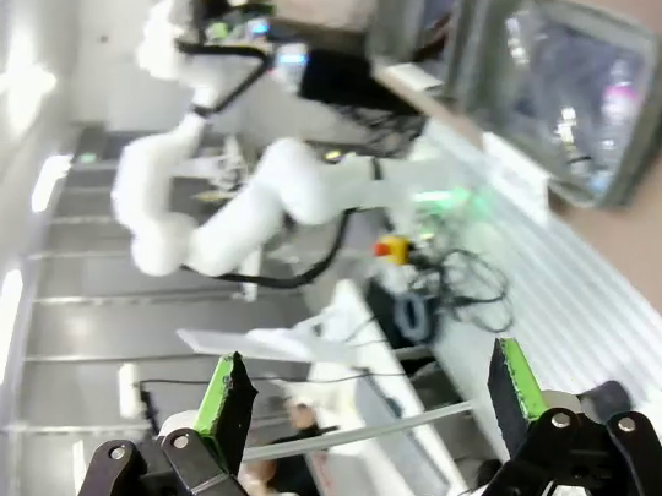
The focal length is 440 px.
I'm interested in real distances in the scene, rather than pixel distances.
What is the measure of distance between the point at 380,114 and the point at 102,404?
2.811 m

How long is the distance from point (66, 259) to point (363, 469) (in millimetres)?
3579

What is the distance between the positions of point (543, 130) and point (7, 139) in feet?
12.317

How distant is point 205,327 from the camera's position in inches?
145.27

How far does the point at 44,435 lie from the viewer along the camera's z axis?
2.581 m

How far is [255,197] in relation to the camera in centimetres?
90.3

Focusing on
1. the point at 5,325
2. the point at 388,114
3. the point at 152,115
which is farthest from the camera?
the point at 152,115

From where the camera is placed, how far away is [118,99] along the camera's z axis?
17.122 feet

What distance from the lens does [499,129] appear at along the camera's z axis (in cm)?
62.0

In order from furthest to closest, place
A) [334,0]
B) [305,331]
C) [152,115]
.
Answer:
1. [152,115]
2. [334,0]
3. [305,331]

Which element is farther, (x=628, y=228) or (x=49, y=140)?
(x=49, y=140)

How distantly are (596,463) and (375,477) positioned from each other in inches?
47.99

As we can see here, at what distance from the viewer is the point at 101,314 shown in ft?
11.207

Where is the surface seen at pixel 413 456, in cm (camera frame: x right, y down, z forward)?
(19.1, 49.3, 96.9)

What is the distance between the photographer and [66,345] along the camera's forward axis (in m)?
3.093

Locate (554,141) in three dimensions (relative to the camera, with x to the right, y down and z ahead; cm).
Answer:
(30.9, -15.0, 55.7)

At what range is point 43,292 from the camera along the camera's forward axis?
130.72 inches

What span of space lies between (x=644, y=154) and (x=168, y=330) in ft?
12.032

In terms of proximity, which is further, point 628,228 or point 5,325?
point 5,325

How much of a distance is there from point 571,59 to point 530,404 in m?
0.572

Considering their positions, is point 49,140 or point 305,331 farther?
point 49,140

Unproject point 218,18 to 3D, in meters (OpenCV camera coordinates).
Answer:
(-0.190, -0.379, 0.662)

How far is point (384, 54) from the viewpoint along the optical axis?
2.884 ft
